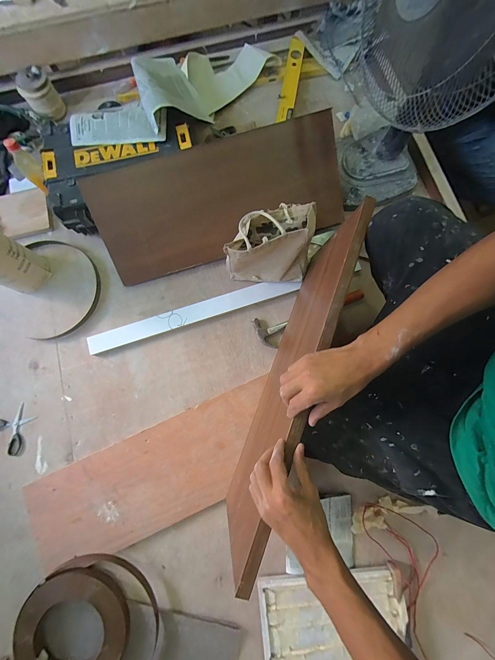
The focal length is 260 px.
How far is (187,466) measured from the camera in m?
0.688

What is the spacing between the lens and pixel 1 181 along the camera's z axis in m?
0.883

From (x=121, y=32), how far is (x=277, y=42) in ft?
1.756

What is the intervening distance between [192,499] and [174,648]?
0.308 metres

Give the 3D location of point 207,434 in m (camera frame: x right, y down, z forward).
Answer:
(-0.105, 0.277, 0.697)

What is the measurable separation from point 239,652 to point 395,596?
0.389 metres

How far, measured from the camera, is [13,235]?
0.839 meters

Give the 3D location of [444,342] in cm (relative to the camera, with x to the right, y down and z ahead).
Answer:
(34.8, 2.2, 46.6)

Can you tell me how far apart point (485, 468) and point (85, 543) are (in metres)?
0.859

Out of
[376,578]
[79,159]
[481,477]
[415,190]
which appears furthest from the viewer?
[415,190]

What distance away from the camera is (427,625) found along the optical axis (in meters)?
0.638

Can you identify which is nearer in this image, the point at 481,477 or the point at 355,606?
the point at 355,606

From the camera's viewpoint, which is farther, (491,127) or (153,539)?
(491,127)

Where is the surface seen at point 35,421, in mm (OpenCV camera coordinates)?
(-586, 254, 731)

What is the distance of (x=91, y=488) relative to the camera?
678 mm

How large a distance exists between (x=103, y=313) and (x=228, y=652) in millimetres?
909

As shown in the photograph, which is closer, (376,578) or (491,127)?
(376,578)

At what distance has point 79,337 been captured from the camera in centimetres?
77.7

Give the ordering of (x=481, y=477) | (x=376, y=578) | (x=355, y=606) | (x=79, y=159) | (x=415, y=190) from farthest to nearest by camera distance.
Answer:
(x=415, y=190) → (x=79, y=159) → (x=376, y=578) → (x=481, y=477) → (x=355, y=606)

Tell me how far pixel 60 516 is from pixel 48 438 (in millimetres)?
198

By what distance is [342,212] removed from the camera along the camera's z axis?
0.815 meters

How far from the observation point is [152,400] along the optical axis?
73.4 cm

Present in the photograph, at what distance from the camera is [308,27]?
980 mm
